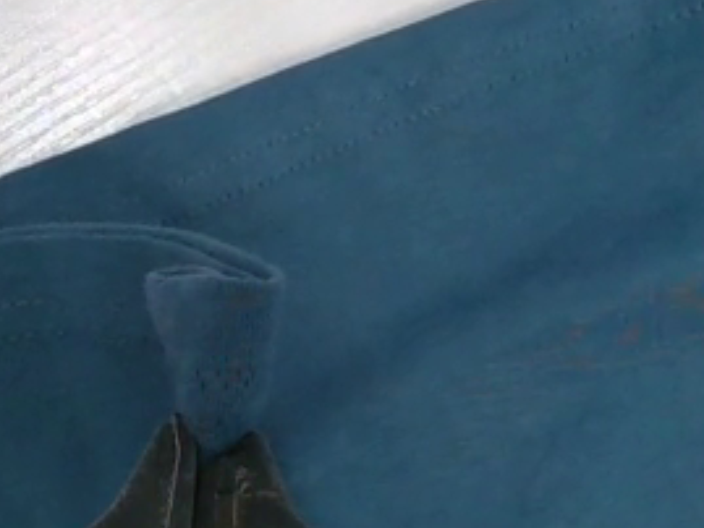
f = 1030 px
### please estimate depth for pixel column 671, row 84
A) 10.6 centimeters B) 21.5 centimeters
B

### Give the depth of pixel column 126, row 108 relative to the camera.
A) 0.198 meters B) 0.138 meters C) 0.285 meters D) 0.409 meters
A

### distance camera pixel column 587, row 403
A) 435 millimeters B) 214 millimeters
B

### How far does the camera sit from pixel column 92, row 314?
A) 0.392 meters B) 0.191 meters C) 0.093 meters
B

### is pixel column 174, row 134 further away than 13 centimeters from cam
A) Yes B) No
A

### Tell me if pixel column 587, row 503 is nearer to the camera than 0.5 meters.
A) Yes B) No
A

